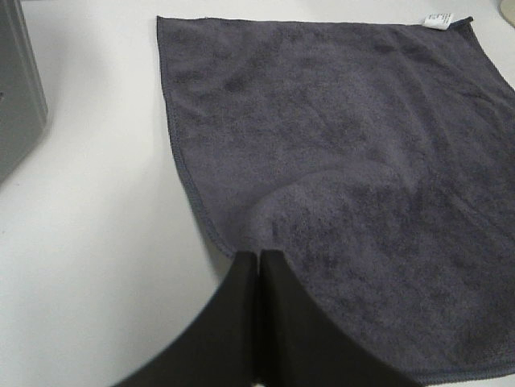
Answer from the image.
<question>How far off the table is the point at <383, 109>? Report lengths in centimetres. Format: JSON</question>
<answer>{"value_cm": 0.0}</answer>
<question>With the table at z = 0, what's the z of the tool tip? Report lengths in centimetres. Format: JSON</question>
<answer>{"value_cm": 10.6}</answer>
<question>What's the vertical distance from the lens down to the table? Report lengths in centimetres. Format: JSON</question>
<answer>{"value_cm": 22.1}</answer>
